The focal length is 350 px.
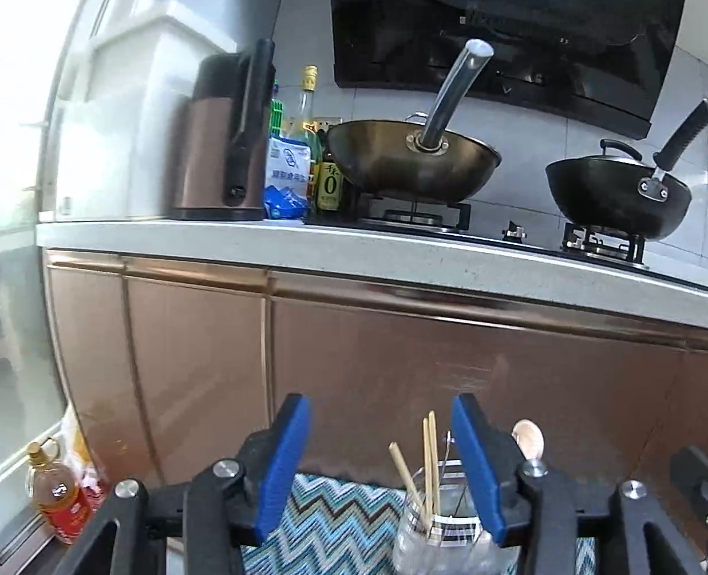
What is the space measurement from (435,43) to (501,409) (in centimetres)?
81.8

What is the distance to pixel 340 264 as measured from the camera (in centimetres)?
37.7

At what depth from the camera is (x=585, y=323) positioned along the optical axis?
1.112 ft

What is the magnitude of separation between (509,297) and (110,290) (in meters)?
0.569

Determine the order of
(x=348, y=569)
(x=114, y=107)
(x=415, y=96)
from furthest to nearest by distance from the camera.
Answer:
(x=415, y=96) > (x=114, y=107) > (x=348, y=569)

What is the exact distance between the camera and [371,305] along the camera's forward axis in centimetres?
38.5

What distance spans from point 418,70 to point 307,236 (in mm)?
674

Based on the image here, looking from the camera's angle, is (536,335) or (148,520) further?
(536,335)

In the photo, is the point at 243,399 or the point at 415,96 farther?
the point at 415,96

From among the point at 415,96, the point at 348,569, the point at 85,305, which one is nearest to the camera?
the point at 348,569

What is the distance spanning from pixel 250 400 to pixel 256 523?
41.4cm

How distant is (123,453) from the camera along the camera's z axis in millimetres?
557

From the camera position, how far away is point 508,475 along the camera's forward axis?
0.235 ft

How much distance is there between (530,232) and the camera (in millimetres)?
866

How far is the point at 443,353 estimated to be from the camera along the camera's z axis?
38.1cm

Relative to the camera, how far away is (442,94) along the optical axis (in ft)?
1.184

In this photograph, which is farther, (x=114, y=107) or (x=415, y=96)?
(x=415, y=96)

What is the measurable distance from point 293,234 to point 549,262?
0.278 meters

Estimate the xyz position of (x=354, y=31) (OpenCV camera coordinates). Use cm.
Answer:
(-1.4, -64.0, 70.9)

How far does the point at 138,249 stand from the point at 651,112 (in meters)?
1.201

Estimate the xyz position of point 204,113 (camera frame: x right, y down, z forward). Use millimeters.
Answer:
(-217, -250, 429)

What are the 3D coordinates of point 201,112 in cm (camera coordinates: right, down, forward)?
(-22.4, -25.3, 43.0)

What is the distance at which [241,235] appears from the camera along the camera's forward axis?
0.394 metres
